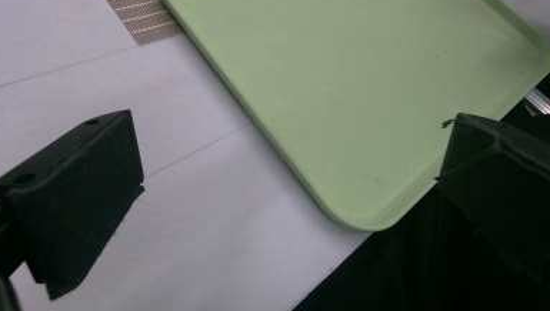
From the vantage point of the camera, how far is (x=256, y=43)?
245 millimetres

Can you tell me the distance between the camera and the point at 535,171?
2.42 inches

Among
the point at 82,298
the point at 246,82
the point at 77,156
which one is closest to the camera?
the point at 77,156

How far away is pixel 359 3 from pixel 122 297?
318mm

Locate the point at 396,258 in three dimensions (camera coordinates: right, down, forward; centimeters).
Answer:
(7.9, 6.7, 20.3)

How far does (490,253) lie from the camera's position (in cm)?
22.6

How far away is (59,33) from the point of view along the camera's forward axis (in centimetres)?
20.0

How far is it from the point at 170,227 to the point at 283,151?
82mm

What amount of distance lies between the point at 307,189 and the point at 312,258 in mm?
42

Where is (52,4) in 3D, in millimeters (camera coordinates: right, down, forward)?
(-155, -105, 208)

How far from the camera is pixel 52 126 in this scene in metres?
0.172

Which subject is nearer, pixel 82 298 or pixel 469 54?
pixel 82 298

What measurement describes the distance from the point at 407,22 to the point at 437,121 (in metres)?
0.123

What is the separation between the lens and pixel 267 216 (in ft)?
0.614

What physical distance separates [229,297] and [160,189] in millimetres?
70

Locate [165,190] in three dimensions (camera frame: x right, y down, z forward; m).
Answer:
(-0.063, 0.020, 0.175)

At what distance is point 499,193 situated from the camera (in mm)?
70

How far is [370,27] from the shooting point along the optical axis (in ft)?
0.980

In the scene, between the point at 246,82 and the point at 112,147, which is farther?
the point at 246,82

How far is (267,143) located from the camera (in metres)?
0.212

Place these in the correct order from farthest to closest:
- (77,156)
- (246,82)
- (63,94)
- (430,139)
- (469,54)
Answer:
(469,54) → (430,139) → (246,82) → (63,94) → (77,156)

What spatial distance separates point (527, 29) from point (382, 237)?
13.80 inches

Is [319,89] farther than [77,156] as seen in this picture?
Yes
